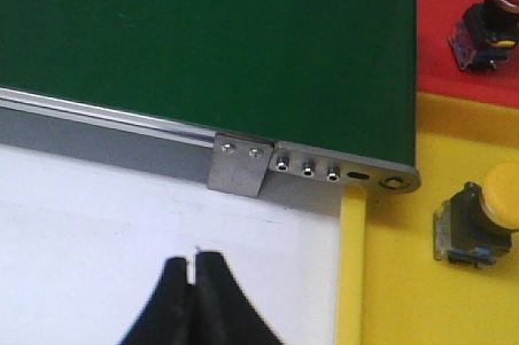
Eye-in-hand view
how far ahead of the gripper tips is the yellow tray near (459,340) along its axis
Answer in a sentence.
In the pointing direction, the distance still to close between the jaws and the yellow tray near (459,340) is 17 cm.
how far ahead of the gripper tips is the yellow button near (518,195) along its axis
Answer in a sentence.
In the pointing direction, the distance still to close between the jaws and the yellow button near (518,195) is 17 cm.
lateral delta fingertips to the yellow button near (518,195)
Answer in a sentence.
The left/right gap between the gripper fingers and the yellow button near (518,195) measures 17 cm to the right.
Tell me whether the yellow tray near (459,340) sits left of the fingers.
no
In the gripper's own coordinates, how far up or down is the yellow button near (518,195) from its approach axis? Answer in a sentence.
The up/down move of the end effector in its own frame that lines it up with the yellow button near (518,195) is 6 cm down.
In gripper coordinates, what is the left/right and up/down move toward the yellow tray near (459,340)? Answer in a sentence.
To line the gripper up with the yellow tray near (459,340) in its own frame, it should move 15 cm to the right and 15 cm down.
